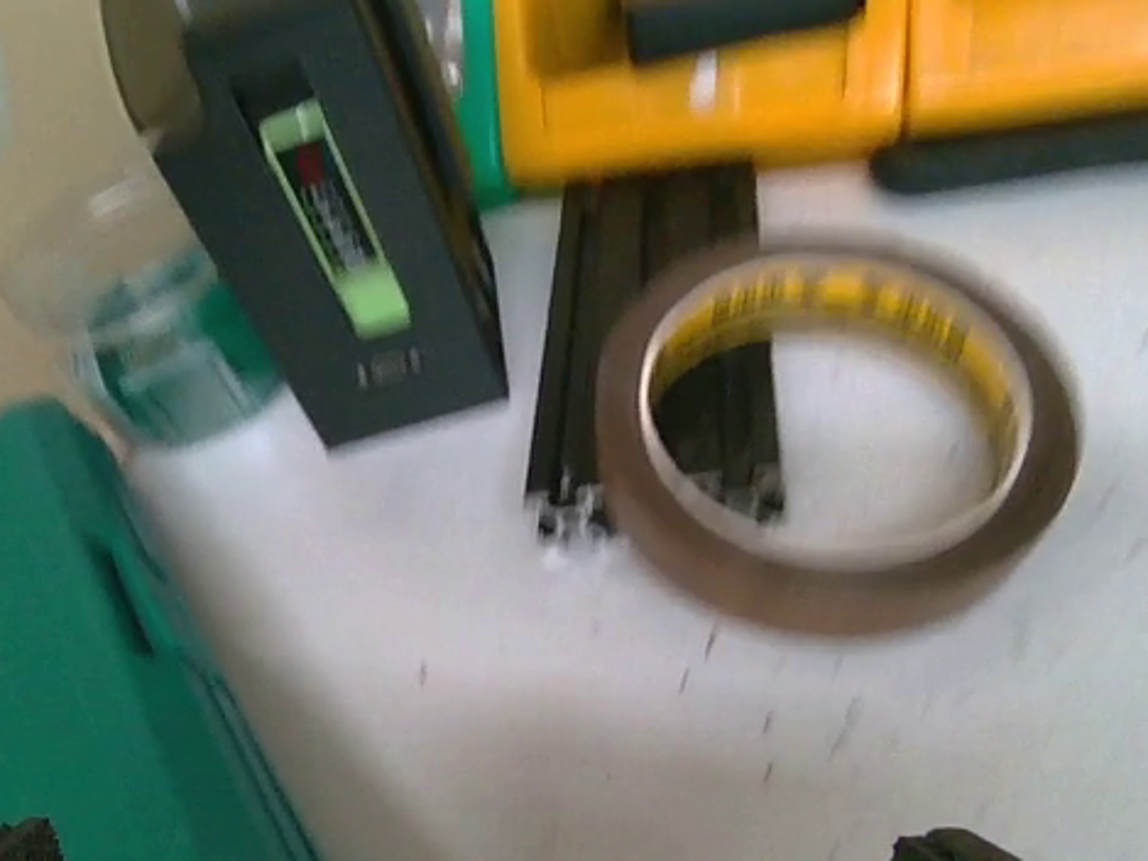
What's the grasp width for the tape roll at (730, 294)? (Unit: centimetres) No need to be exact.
10
